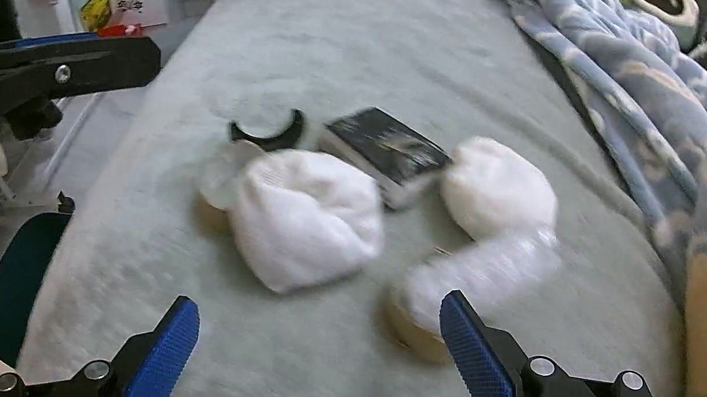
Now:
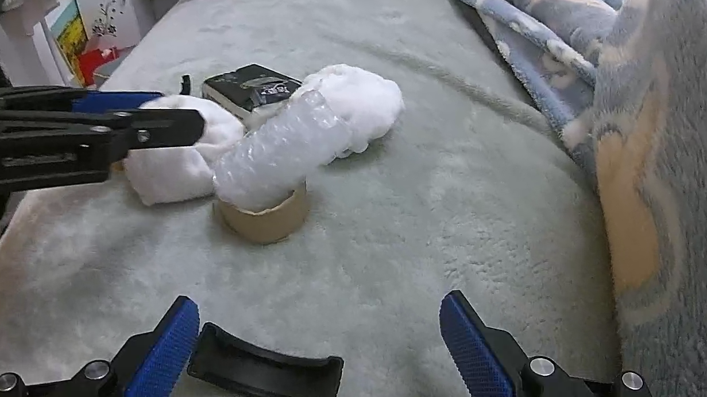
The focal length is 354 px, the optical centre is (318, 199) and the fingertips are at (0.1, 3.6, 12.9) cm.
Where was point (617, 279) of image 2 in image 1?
[692, 383]
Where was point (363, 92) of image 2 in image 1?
[532, 191]
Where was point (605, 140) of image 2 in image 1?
[700, 261]
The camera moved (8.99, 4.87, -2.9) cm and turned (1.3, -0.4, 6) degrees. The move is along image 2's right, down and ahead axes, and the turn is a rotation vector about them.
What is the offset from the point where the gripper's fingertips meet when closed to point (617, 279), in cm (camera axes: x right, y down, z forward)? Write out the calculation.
Match in image 1: (692, 383)
Lens distortion: too large to triangulate
Depth ≈ 11.2 cm
Right of the camera ≈ 13.3 cm
Down from the camera ≈ 3.6 cm
Offset = (right, down, depth) - fingertips = (13.3, 3.6, 11.2) - (0.1, 3.6, 12.9) = (13.2, 0.0, -1.7) cm
Is that point where the fingertips would close? no
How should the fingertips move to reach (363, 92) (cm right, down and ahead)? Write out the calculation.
Match in image 1: (532, 191)
Lens distortion: too large to triangulate
Depth ≈ 19.6 cm
Right of the camera ≈ 2.6 cm
Down from the camera ≈ -6.2 cm
Offset = (right, down, depth) - fingertips = (2.6, -6.2, 19.6) - (0.1, 3.6, 12.9) = (2.5, -9.8, 6.7) cm
Is that point where the fingertips would close? no
